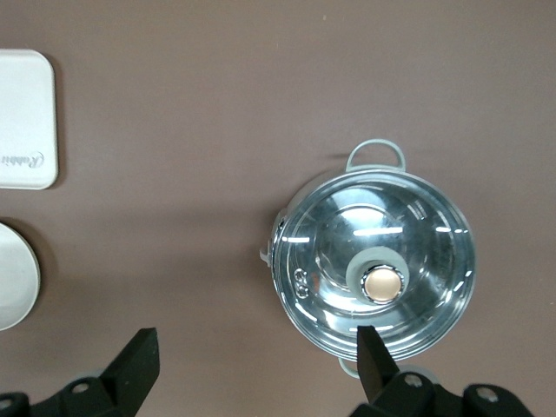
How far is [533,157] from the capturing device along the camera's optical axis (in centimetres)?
50.1

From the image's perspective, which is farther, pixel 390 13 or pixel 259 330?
pixel 259 330

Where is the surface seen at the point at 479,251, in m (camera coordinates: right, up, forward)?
(0.314, -0.065, 0.524)

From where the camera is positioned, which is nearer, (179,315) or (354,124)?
(354,124)

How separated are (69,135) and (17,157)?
99mm

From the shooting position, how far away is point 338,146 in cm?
52.0

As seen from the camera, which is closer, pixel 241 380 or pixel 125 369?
pixel 125 369

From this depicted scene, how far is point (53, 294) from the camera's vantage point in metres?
0.58

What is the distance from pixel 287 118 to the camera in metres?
0.52

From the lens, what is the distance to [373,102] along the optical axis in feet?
1.67

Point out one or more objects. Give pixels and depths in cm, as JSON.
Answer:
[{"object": "knob", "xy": [383, 283], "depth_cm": 35.7}]

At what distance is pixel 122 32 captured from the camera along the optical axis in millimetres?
523

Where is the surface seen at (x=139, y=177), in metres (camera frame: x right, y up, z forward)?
(-0.230, 0.053, 0.549)

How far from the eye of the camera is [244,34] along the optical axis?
51.0 cm

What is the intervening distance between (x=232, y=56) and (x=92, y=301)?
1.558ft

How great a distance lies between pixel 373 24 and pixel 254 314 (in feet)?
1.60

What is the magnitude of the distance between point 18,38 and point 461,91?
0.70 metres

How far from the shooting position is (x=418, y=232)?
0.47m
